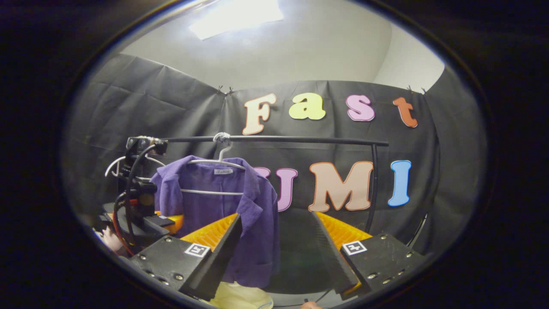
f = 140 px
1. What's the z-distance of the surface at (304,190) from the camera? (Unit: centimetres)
About 68.2 centimetres.
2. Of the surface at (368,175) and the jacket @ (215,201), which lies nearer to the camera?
The jacket @ (215,201), I think.
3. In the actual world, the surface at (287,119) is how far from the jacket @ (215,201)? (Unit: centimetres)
Just about 70.6 centimetres.
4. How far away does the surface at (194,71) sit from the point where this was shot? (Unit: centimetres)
The depth is 109.0 centimetres.
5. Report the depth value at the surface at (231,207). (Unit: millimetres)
Estimated at 321 millimetres.
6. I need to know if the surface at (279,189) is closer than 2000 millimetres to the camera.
Yes.
